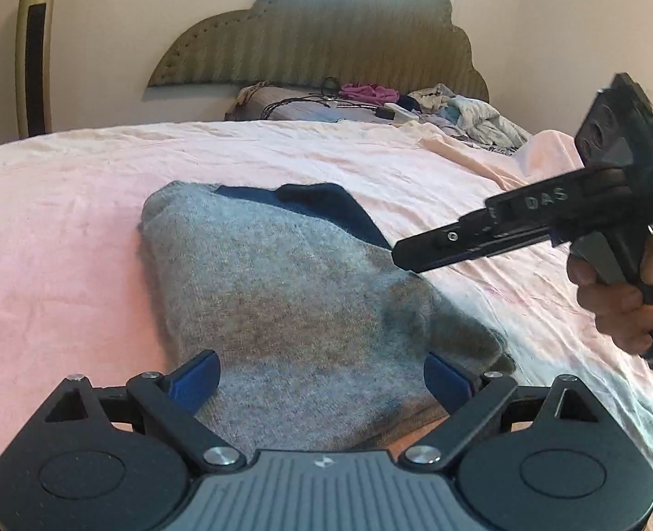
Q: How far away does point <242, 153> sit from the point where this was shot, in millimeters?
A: Depth: 466 mm.
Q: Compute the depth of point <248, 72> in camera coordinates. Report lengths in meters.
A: Its depth is about 1.213 m.
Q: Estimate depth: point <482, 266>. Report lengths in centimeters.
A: The depth is 33.0 cm.
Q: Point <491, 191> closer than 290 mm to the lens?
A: No
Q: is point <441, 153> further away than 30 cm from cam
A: Yes
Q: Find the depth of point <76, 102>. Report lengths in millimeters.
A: I'd say 920 mm.
